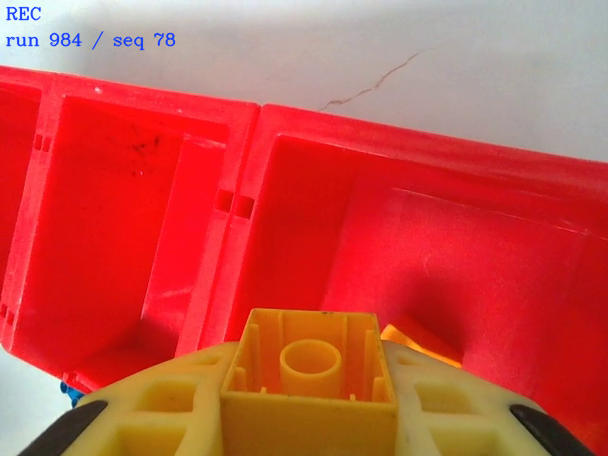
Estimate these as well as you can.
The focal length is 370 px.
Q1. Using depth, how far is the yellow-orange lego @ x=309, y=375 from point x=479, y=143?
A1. 7cm.

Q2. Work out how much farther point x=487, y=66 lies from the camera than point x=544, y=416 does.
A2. 10cm.

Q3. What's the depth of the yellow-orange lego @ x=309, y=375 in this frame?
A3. 8cm.

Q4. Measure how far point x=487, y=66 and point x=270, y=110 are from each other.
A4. 11cm.

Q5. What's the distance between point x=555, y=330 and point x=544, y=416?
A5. 11cm.

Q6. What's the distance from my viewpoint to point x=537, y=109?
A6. 15cm.

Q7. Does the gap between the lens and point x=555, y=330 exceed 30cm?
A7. No.

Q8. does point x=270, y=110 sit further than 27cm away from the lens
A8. No.

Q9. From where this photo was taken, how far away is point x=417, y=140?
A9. 10cm.

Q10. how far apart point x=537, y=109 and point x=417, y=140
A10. 9cm.

